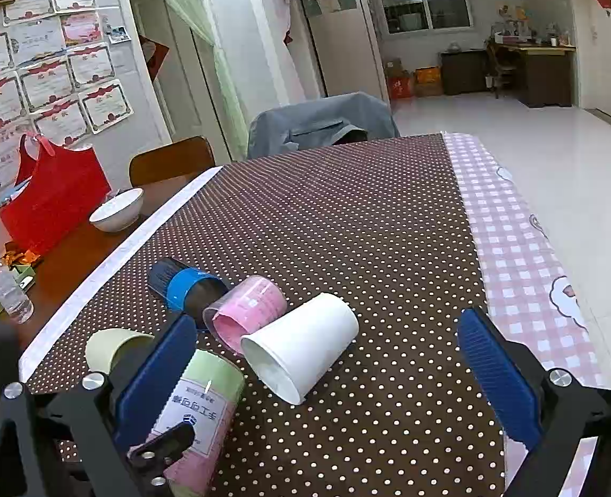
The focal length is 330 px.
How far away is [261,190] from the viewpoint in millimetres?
679

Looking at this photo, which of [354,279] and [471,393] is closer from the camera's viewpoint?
[471,393]

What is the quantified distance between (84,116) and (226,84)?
1304mm

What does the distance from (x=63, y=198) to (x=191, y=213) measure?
22.68 inches

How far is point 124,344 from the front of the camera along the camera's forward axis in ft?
0.859

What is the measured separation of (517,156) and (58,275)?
2676 millimetres

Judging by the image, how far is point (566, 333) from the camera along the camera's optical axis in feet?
0.728

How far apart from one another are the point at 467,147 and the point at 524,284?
421 millimetres

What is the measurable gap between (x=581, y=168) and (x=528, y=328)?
2.251 m

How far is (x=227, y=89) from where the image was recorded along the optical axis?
7.185ft

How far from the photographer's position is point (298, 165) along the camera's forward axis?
2.443 feet

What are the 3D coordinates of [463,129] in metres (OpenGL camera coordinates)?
(1.488, 1.105, -2.705)

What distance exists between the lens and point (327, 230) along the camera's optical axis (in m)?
0.481

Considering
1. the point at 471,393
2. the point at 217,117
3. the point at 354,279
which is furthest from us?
the point at 217,117

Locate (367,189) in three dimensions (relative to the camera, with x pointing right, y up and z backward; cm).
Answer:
(10.6, 10.1, -55.5)

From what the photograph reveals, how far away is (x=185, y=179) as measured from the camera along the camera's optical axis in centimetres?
92.7

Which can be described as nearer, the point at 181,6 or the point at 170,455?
the point at 170,455

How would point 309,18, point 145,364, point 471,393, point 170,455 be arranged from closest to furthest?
point 145,364
point 170,455
point 471,393
point 309,18

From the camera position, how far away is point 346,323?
0.277 m

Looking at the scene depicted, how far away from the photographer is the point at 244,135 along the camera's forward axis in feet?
8.030

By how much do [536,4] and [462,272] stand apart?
15.927 feet

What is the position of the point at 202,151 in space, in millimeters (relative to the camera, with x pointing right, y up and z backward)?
(-370, 335, -1092)

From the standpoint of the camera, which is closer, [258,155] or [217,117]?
[258,155]
